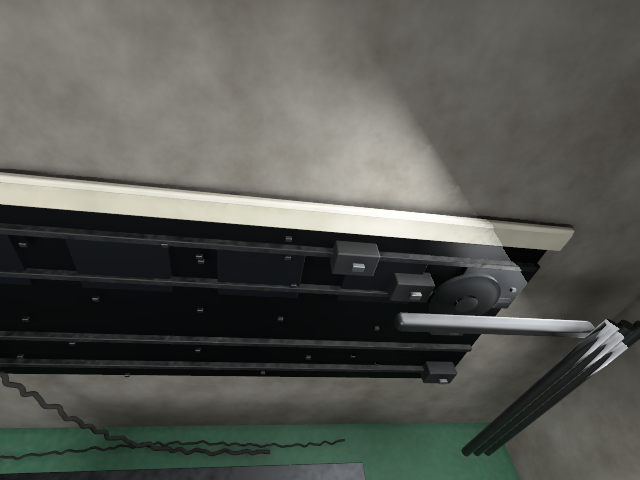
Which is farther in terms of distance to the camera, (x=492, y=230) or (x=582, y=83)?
(x=492, y=230)

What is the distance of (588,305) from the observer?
2016 millimetres

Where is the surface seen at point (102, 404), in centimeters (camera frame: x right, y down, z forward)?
(-139.3, 105.4, 230.1)

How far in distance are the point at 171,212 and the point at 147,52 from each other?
52.8 centimetres

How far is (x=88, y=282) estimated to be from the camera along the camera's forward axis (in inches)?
58.86

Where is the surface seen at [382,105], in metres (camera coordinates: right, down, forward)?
(0.204, -0.438, 1.171)

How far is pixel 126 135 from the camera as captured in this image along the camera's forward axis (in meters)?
1.17

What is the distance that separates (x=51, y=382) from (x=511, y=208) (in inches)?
102.87

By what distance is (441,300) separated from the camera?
5.177 feet

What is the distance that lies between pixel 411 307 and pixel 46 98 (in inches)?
65.95

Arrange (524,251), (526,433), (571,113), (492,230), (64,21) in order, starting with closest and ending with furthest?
(64,21) < (571,113) < (492,230) < (524,251) < (526,433)

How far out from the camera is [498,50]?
1089 millimetres

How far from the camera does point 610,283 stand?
1899mm

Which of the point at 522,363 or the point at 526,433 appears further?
the point at 526,433

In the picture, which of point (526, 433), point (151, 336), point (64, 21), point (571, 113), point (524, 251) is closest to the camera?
point (64, 21)

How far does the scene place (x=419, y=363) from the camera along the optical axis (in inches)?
86.92

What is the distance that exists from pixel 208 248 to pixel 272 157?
447 millimetres

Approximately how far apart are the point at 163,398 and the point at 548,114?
100.35 inches

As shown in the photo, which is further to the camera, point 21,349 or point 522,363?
point 522,363

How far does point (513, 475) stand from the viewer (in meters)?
2.74

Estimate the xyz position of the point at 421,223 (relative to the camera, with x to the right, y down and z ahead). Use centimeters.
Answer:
(41.0, -6.7, 145.1)

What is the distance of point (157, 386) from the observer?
7.253 feet

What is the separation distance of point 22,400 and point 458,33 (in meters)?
2.95
